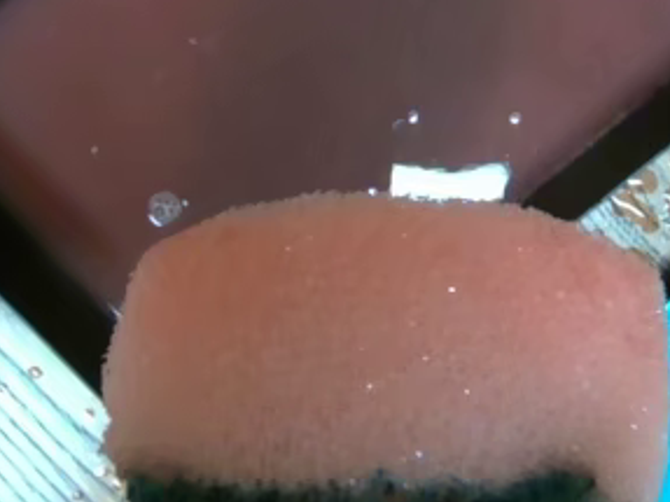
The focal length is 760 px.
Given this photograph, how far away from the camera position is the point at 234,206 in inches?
10.88

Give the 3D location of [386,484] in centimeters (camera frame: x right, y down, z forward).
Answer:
(0.4, 2.0, 6.4)

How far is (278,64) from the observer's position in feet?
0.870

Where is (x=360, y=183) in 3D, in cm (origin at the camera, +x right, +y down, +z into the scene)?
(1.0, -2.5, 27.5)

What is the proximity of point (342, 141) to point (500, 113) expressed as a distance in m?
0.058

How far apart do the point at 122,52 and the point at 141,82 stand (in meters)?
0.012

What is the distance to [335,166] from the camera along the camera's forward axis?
0.898 feet

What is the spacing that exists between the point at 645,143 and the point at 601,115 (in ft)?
0.091

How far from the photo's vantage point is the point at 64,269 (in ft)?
0.916

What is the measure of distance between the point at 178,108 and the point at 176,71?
0.013 metres

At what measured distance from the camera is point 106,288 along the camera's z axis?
0.283 metres

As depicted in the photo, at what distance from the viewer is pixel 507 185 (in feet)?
0.904

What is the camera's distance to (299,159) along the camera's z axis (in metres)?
0.273

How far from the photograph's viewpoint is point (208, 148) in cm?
27.2

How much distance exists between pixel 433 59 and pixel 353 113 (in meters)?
0.034

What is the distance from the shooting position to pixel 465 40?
0.865 feet

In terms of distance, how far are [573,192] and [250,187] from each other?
0.113 metres

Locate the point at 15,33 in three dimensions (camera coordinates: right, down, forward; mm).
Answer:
(-110, -75, 261)
